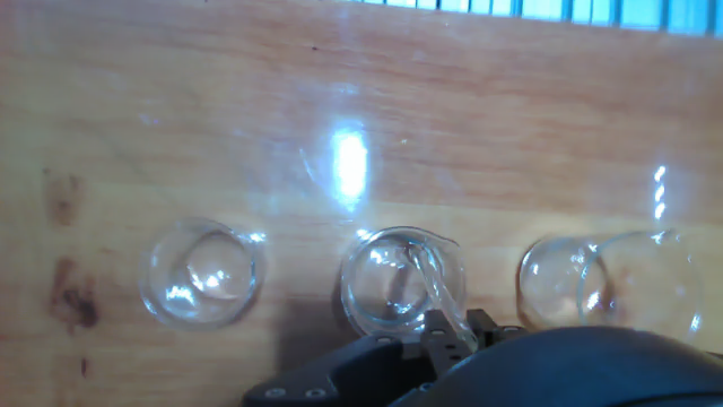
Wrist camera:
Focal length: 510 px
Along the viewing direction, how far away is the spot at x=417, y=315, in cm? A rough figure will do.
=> 43 cm.
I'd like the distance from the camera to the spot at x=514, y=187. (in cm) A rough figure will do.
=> 44 cm.
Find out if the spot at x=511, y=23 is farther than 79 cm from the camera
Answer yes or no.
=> No.
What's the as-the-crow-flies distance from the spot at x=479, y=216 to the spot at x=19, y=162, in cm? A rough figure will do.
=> 38 cm.
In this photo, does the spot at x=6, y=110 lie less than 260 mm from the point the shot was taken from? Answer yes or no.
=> No.
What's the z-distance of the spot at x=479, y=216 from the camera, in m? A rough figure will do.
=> 0.44 m.
